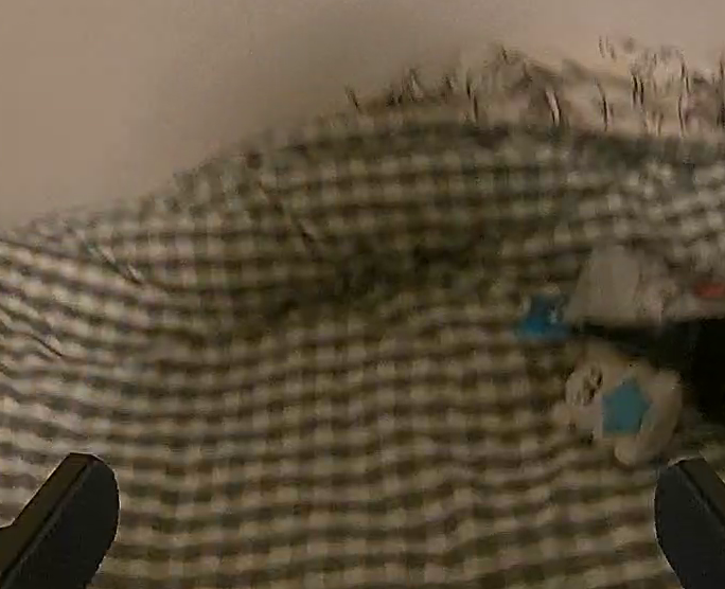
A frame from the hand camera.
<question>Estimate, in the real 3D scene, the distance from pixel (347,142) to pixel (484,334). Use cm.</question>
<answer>Approx. 13 cm</answer>
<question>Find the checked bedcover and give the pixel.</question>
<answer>(241,398)</answer>
